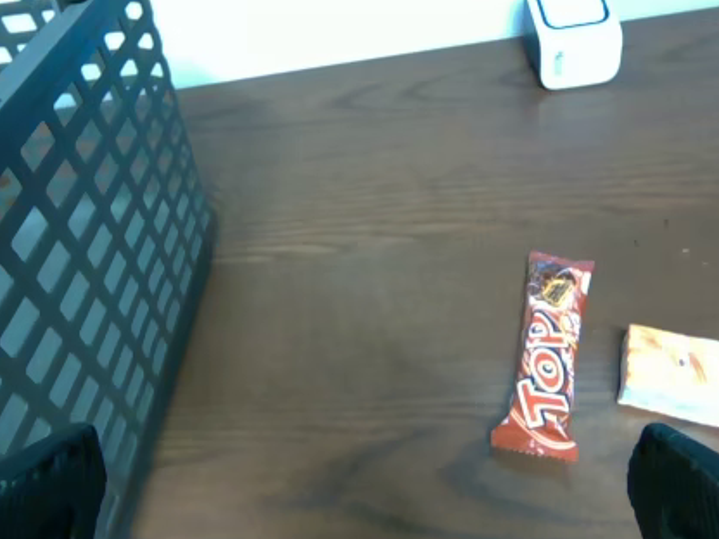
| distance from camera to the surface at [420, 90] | 67.7 cm |
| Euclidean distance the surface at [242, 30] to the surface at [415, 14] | 22.3 cm |
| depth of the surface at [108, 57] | 32.6 cm |
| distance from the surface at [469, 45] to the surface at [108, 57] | 52.9 cm |
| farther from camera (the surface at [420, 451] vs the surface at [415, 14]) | the surface at [415, 14] |
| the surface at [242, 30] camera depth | 71.4 cm |
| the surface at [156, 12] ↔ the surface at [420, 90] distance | 34.6 cm |
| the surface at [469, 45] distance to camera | 73.2 cm |
